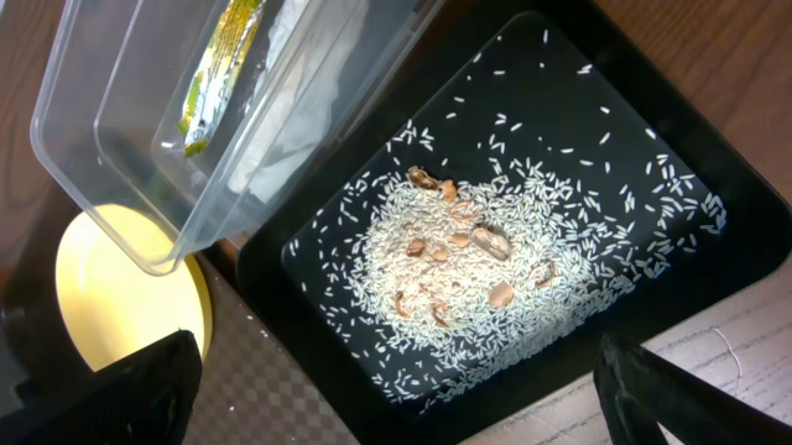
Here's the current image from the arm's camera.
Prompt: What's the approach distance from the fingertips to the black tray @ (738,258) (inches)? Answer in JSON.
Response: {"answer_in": 4.1}

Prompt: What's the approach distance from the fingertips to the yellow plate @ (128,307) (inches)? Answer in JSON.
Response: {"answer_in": 9.3}

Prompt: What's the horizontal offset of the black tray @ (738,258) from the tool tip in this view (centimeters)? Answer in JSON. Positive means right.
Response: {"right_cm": 17.5}

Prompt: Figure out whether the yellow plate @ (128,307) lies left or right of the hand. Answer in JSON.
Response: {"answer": "left"}

